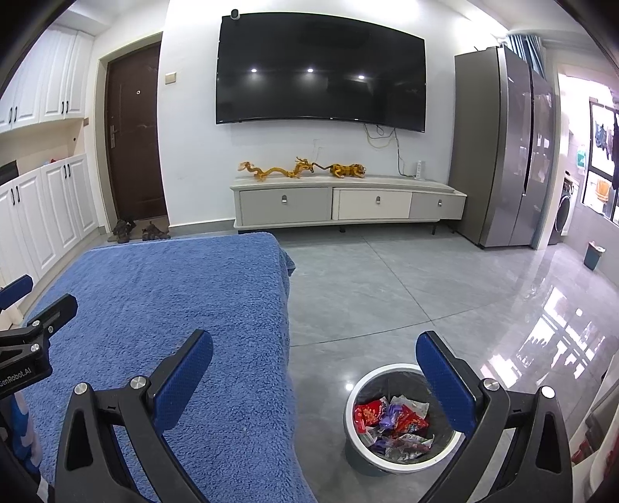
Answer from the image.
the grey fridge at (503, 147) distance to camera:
115.8 centimetres.
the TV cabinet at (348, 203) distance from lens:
151.6 centimetres.
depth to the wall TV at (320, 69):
120.6 centimetres.
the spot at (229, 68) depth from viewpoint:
108.7 centimetres.
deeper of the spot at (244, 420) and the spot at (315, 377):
The spot at (315, 377).
